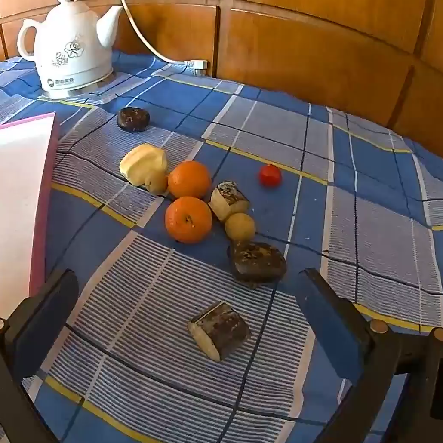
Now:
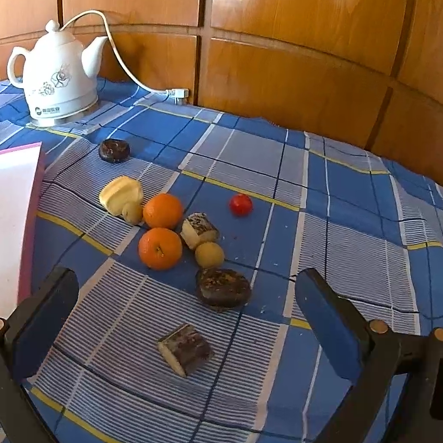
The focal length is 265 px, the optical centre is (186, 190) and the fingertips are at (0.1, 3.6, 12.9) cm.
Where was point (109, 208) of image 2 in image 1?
[130, 178]
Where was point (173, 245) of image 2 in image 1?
[202, 216]
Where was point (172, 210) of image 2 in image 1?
[200, 178]
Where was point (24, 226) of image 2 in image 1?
[38, 198]
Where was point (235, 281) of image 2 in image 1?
[270, 255]
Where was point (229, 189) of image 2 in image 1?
[256, 160]
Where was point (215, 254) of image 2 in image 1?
[247, 226]
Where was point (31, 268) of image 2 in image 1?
[45, 242]
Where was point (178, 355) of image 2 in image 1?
[214, 337]
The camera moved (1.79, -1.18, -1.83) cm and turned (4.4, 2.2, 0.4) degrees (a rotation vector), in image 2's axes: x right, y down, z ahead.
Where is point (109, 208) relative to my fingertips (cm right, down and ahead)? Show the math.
Match in image 1: (130, 178)
Lens distortion: too large to triangulate
Depth by eye ≈ 28.7 cm
Right of the camera ≈ -8.6 cm
Down from the camera ≈ 2.1 cm
Offset = (right, down, depth) − fingertips = (-8.6, 2.1, 28.7) − (0.1, 3.6, 12.9) = (-8.7, -1.5, 15.8) cm
Is that point where the fingertips would close? no
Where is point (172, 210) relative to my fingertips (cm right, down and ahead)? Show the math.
Match in image 1: (200, 178)
Lens distortion: small
Corrected for the turn = (200, 178) rotated by (-4.4, -2.2, -0.4) degrees = (190, 198)
Parallax in x = 190 − 172 = 18 px
Pixels from centre = 190 − 186 = 4 px
Depth = (focal length × move right − pixels from centre × move ahead) ÷ parallax = (265 × 1.79 − 4 × (-1.83)) ÷ 18 = (474.35 − (-7.32)) ÷ 18 = 481.67 ÷ 18 = 26.8 cm
Right of the camera = (x − centre x) × depth ÷ focal length = (172 − 186) × 26.8 ÷ 265 = -1.4 cm
Down from the camera = (y − centre y) × depth ÷ focal length = (210 − 190) × 26.8 ÷ 265 = 2.0 cm
Offset = (right, down, depth) − fingertips = (-1.4, 2.0, 26.8) − (0.1, 3.6, 12.9) = (-1.5, -1.6, 13.9) cm
Is that point where the fingertips would close? no
